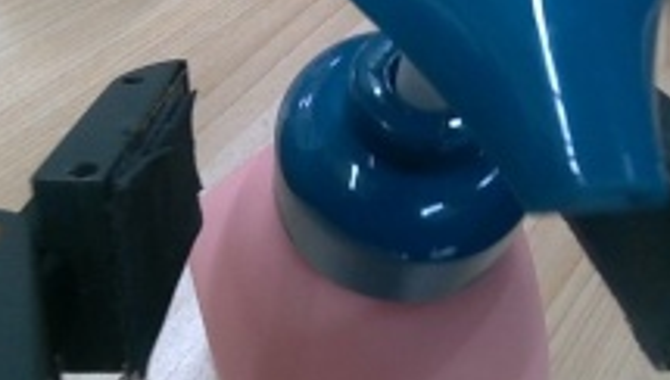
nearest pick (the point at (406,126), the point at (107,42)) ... The point at (406,126)
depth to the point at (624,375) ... 21.1 cm
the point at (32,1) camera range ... 26.8 cm
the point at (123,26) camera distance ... 26.5 cm
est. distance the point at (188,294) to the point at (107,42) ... 11.0 cm
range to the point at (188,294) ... 21.2 cm
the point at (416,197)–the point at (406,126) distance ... 1.3 cm
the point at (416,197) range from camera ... 10.8 cm
